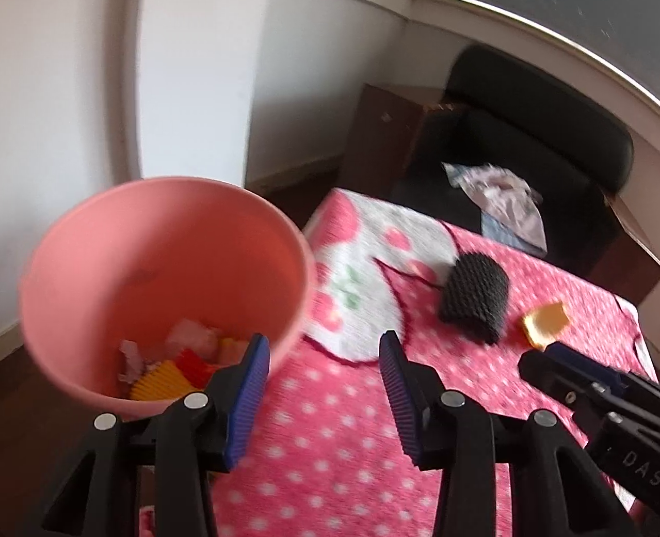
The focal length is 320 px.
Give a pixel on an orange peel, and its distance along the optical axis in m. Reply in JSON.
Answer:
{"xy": [545, 317], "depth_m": 0.279}

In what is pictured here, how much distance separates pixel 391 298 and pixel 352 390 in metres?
0.097

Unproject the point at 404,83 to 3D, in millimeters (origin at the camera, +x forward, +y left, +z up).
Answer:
(1367, -377, 920)

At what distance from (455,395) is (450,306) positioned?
0.184 meters

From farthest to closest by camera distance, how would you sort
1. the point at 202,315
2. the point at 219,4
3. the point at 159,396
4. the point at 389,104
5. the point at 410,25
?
the point at 410,25
the point at 389,104
the point at 219,4
the point at 202,315
the point at 159,396

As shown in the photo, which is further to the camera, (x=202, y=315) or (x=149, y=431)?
(x=202, y=315)

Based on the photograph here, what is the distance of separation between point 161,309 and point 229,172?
0.478 m

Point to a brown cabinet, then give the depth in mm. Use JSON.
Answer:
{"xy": [391, 137], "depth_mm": 747}

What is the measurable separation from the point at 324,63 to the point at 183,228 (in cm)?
103.4

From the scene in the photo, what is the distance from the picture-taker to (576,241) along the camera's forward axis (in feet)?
2.446

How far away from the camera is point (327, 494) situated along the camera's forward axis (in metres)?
0.146

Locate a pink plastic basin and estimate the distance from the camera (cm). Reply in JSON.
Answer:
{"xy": [158, 240], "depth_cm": 30.1}

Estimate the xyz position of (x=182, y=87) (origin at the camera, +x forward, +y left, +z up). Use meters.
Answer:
(0.488, 0.280, 0.343)

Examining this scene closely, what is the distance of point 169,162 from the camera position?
57.7 centimetres

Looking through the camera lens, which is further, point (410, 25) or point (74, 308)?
point (410, 25)

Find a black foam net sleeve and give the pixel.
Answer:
(475, 298)

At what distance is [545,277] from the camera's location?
34.0 centimetres

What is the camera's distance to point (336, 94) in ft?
3.915

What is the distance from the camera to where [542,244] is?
674 mm

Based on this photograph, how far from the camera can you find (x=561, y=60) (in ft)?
2.647

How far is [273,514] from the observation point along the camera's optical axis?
12.8 cm

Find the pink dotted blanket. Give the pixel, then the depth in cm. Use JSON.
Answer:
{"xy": [343, 452], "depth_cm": 16.8}
